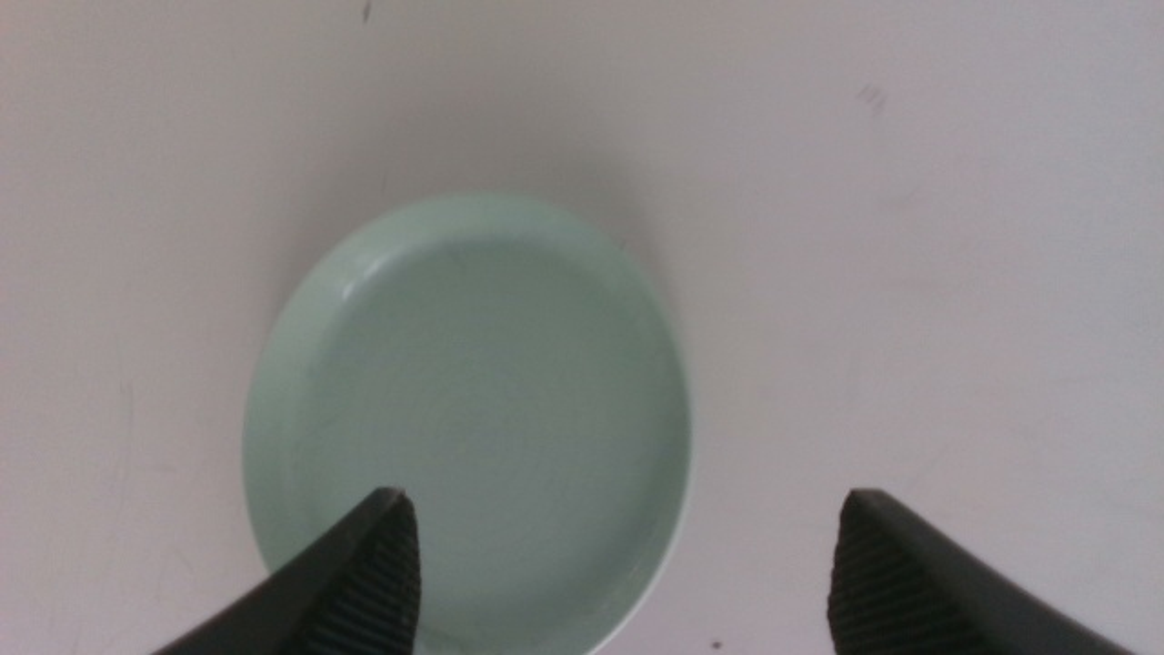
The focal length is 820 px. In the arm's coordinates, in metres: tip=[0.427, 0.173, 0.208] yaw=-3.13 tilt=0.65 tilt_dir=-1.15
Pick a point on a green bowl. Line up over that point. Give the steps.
Green bowl: at (470, 419)
Spot straight below the gripper: (751, 542)
Error right in the image: about -0.105 m
Error up in the image: about 0.045 m
Image right, in the arm's axes = (cos(yaw), sin(yaw)) = (cos(-3.13), sin(-3.13)) = (-1.000, -0.012)
Image up, in the arm's axes = (-sin(yaw), cos(yaw)) = (0.012, -1.000)
Move = error right * image right + error up * image up = -0.105 * (-1.000, -0.012) + 0.045 * (0.012, -1.000) = (0.106, -0.044) m
Goal = tip + move = (0.427, 0.173) + (0.106, -0.044) = (0.533, 0.129) m
Length of the move = sqrt(0.106^2 + (-0.044)^2) = 0.115 m
Lined up before the move (within 0.02 m)? 0.115 >= 0.02, so no
